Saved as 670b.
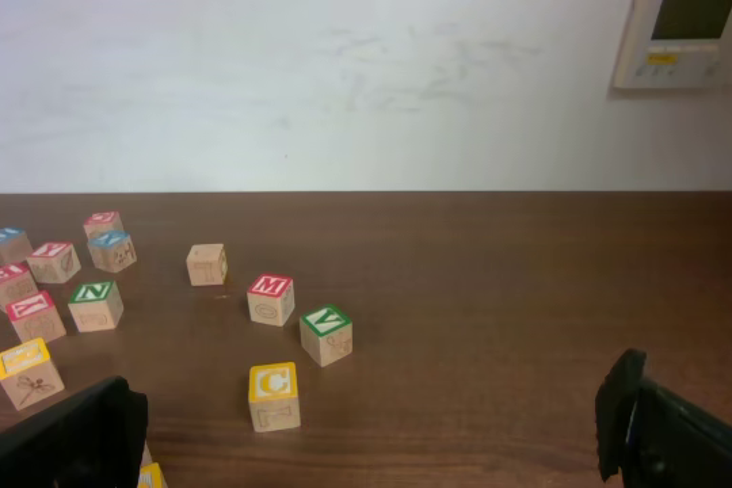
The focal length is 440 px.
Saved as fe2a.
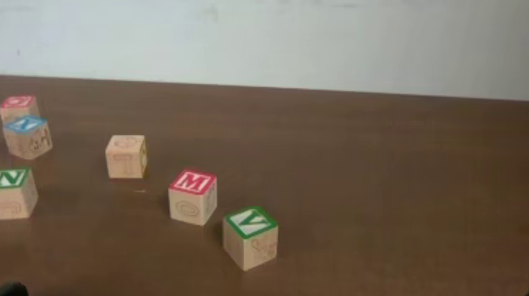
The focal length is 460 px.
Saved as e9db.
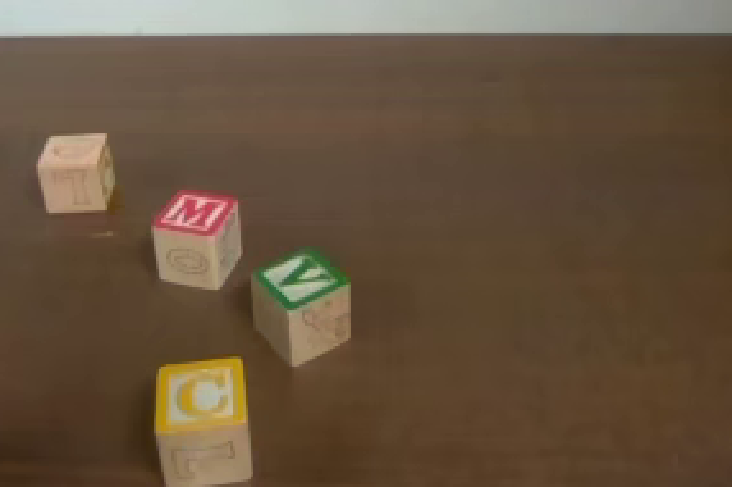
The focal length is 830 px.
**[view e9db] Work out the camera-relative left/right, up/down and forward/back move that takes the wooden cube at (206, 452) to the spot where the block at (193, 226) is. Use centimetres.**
2.0 cm left, 6.6 cm up, 8.7 cm forward

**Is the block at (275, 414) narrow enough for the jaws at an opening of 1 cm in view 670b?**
No

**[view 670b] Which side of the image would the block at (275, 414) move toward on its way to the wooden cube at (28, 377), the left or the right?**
Left

